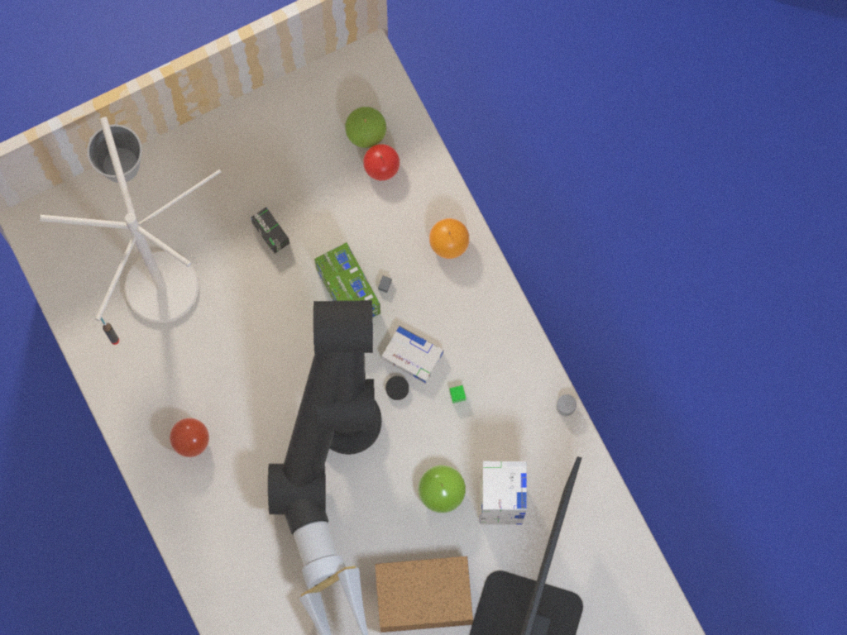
Question: Point [590, 407] or the cylinder at [566, 405]: which one is nearer the camera? Tell me briefly.
Answer: It looks like the cylinder at [566, 405] is nearer.

Question: What distance is the box at [503, 493] from the camera at? Tell me briefly.
Answer: That's 3.83 m.

Question: What's the distance to point [250, 431] from the camera position? Tell me briefly.
Answer: Depth: 4.05 m.

